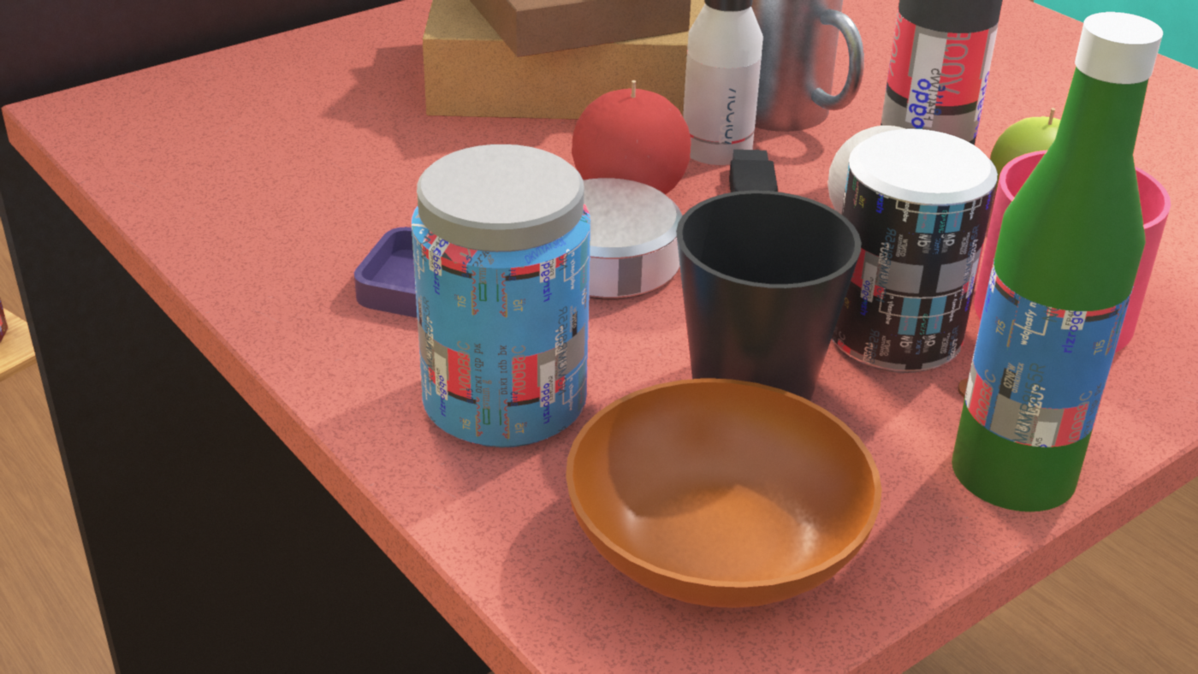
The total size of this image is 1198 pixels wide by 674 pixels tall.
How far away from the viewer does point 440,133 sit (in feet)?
3.228

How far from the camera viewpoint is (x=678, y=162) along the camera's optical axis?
883 millimetres

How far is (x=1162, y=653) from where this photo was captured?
69.14 inches

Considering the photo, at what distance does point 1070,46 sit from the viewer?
3.677 ft

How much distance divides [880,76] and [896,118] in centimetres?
17.8

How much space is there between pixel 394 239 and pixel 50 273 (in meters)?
0.389

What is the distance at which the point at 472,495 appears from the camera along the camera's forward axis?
69.2 centimetres

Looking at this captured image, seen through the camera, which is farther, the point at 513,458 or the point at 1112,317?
the point at 513,458

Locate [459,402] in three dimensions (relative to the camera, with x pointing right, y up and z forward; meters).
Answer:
(-0.067, -0.031, 0.703)

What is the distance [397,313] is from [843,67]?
43.8cm

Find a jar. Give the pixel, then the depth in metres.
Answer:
(502, 293), 0.660 metres

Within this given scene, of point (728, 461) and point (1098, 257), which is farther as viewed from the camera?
point (728, 461)

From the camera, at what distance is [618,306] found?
822 millimetres

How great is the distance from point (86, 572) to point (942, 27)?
1367 millimetres

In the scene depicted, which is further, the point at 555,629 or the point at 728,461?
the point at 728,461

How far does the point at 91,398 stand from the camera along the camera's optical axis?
118.3 centimetres

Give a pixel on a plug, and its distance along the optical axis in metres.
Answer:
(752, 171), 0.918 metres

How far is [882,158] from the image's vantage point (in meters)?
0.740

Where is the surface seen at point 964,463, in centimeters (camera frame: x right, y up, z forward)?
(17.5, -6.0, 70.0)
